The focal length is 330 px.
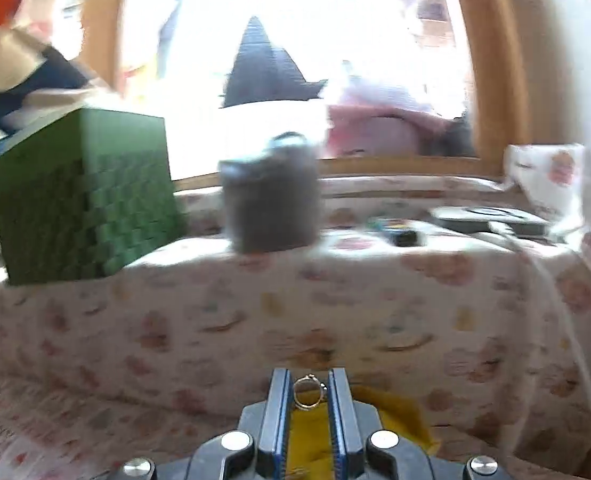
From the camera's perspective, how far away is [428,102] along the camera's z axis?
358 millimetres

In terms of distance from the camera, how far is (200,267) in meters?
0.223

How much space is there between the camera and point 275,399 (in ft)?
0.303

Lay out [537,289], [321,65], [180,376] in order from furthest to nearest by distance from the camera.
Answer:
[321,65], [180,376], [537,289]

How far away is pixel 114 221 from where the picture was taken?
0.738 ft

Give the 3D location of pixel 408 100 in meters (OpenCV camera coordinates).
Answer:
(0.132, -0.173, 0.355)

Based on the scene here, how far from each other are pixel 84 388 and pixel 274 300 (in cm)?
25.9

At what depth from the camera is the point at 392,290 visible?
194mm

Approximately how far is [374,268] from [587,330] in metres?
0.188

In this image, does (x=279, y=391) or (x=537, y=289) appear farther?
(x=537, y=289)

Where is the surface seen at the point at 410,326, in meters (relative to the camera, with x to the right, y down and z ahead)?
(0.074, 0.054, 0.196)

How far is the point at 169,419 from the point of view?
0.242 metres

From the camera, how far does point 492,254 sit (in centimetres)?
18.3

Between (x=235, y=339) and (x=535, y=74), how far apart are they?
0.390 metres

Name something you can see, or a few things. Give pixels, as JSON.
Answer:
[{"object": "thin metal ring", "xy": [307, 393]}]

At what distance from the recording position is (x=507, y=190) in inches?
10.88

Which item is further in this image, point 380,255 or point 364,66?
point 364,66

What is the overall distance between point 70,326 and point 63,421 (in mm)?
99
